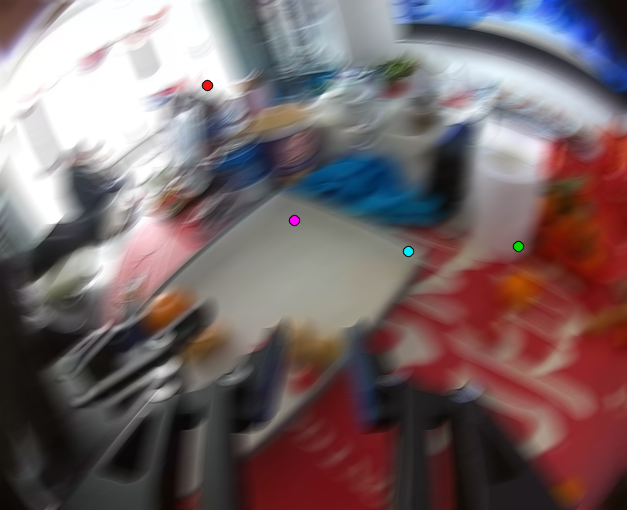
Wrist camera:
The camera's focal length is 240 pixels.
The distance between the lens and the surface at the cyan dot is 209 millimetres.
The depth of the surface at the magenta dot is 304 millimetres.
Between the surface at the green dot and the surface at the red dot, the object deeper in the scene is the surface at the red dot.
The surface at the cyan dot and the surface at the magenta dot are 153 millimetres apart.
